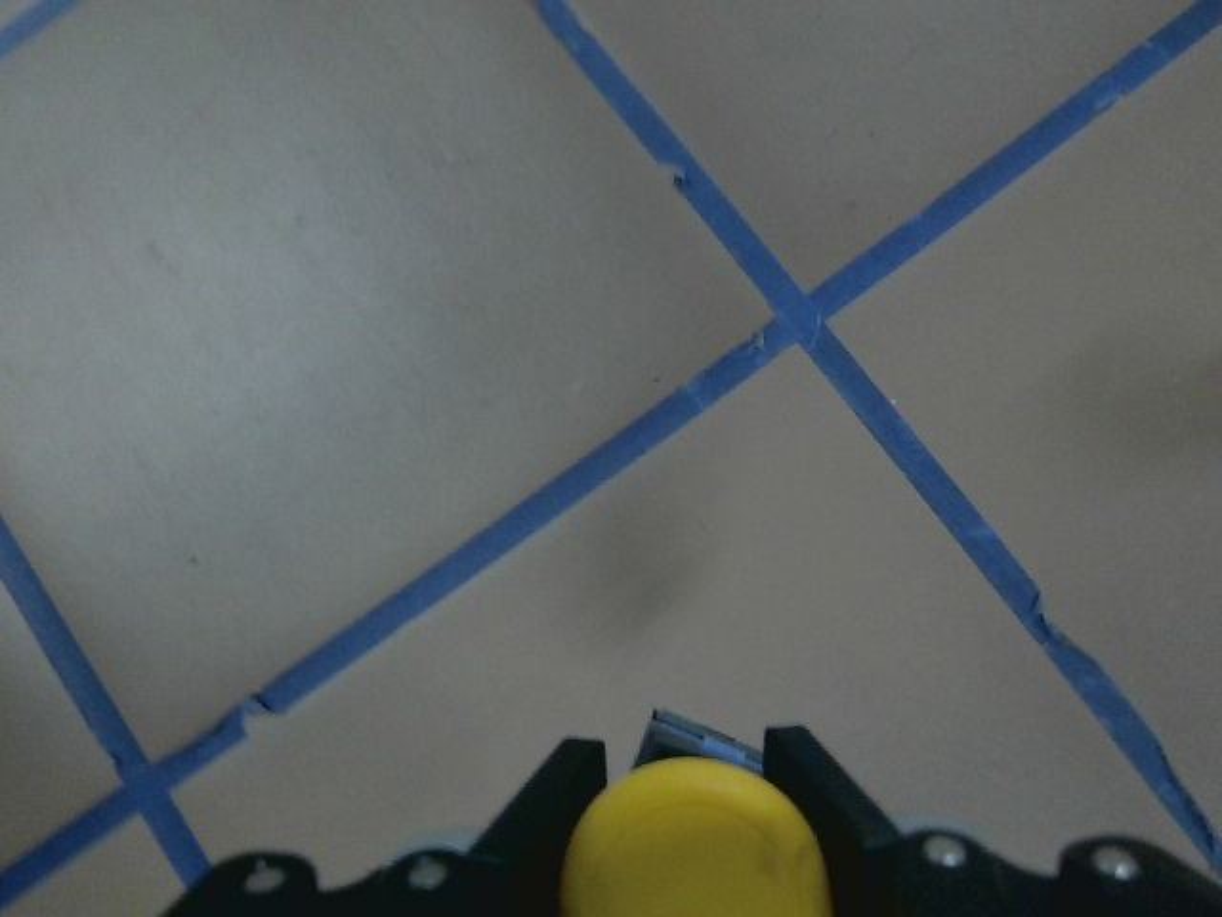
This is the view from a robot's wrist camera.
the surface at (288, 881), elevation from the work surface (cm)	16
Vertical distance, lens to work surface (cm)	26
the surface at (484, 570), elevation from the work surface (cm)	0
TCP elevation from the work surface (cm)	10
